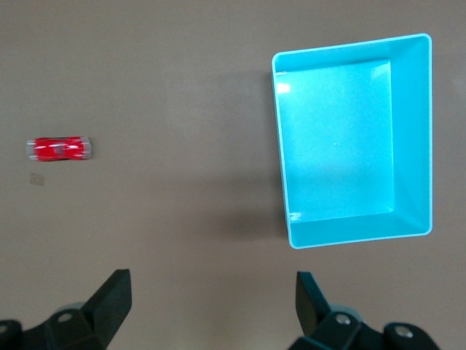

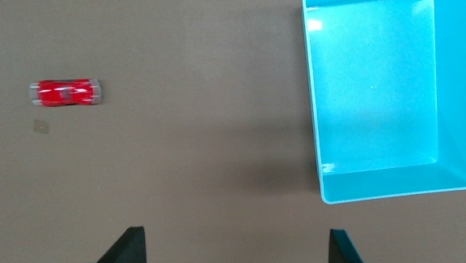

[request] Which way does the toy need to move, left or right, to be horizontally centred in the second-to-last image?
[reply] right
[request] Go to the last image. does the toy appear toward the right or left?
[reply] left
